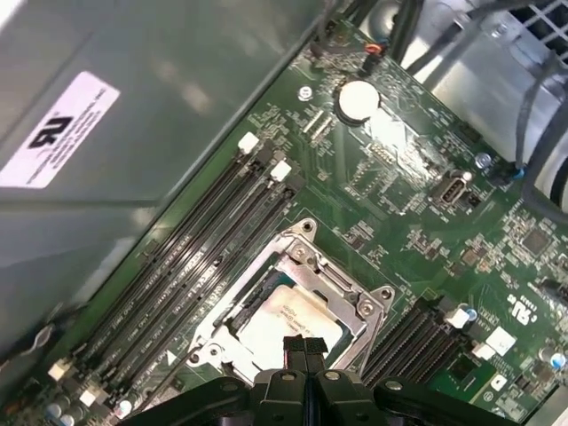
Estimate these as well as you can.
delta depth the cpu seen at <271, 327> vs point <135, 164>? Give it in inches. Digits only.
2.5
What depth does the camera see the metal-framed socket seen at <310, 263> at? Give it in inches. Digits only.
7.3
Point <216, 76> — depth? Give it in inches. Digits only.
5.0
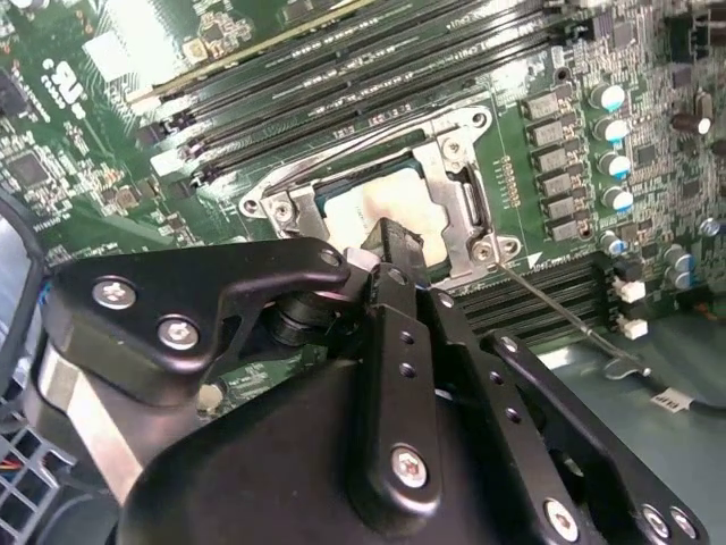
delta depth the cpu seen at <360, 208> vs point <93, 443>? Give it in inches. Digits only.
4.3
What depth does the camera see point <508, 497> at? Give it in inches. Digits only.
2.7
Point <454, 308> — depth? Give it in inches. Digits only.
5.0
